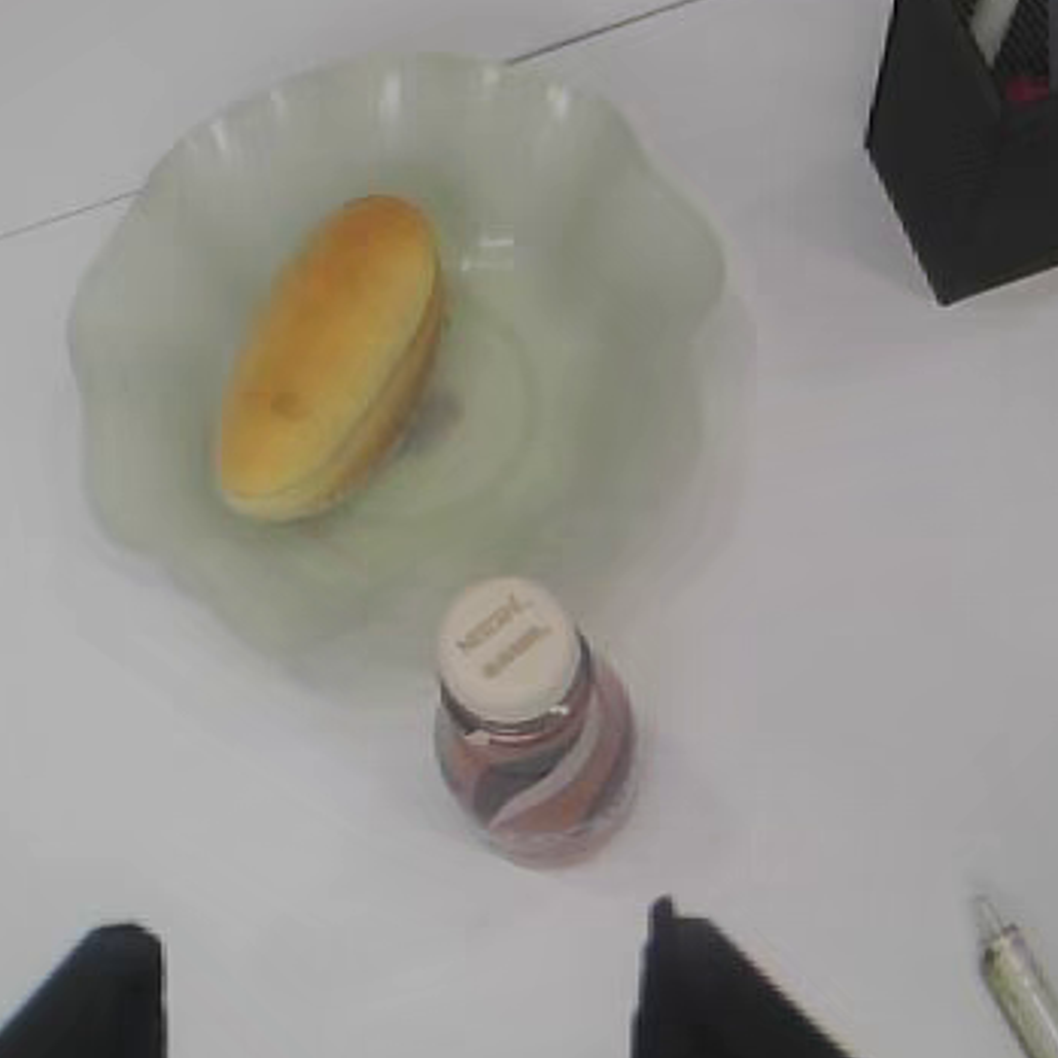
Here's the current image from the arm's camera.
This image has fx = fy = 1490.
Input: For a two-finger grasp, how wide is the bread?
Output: 6.0 centimetres.
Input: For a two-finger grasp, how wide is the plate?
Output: 21.1 centimetres.
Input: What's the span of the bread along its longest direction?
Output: 11.8 centimetres.
